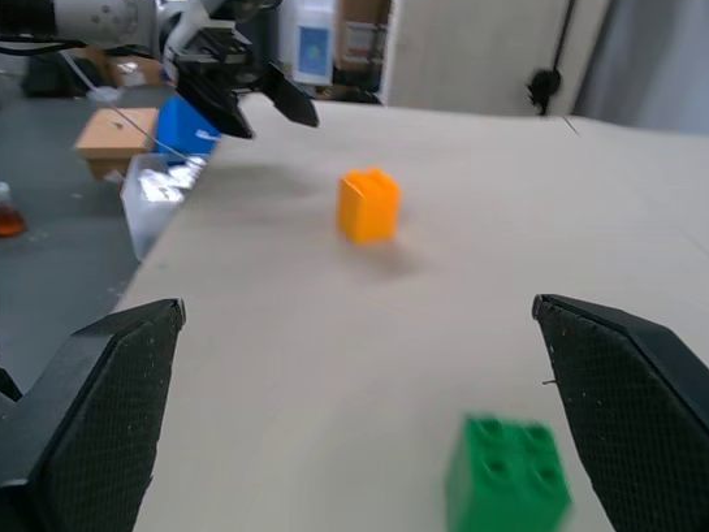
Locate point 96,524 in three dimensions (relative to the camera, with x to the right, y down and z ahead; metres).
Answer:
(-0.032, 0.033, 0.063)

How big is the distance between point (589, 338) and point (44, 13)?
41.7 centimetres

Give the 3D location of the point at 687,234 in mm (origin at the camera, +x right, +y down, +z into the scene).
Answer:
(262, -25, 409)

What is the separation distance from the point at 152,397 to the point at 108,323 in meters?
0.01

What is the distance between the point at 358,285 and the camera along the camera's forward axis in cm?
30.9

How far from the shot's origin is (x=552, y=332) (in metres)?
0.10

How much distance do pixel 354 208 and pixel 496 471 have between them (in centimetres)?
20.3

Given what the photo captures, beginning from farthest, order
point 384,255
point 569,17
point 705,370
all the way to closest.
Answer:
point 569,17
point 384,255
point 705,370

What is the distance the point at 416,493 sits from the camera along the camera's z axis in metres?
0.20

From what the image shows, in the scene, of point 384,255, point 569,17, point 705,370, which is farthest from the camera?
point 569,17

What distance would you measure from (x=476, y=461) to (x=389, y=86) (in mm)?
1123

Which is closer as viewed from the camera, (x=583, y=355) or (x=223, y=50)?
(x=583, y=355)

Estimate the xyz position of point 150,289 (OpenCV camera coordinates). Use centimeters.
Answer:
(-11.5, 1.3, 28.5)

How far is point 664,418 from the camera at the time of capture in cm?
6.7

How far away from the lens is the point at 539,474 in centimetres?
16.4

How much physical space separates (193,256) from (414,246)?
0.476 feet

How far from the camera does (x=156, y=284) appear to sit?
11.44 inches

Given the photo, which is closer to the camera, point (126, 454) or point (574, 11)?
point (126, 454)

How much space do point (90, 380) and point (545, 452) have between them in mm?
150

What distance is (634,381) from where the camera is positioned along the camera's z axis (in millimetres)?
74

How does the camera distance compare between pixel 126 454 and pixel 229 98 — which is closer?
pixel 126 454

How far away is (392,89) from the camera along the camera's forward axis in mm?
1189

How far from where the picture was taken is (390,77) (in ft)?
3.85
